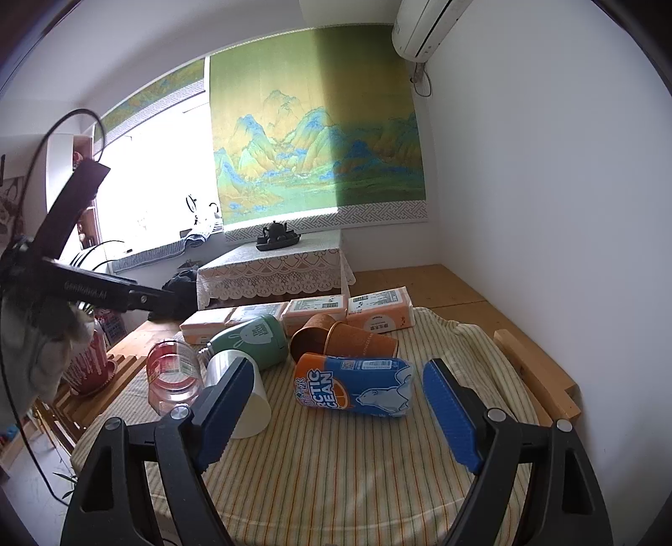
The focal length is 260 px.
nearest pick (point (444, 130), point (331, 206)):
point (444, 130)
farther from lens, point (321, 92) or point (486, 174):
point (321, 92)
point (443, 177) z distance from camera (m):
1.50
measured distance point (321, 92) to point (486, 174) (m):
1.22
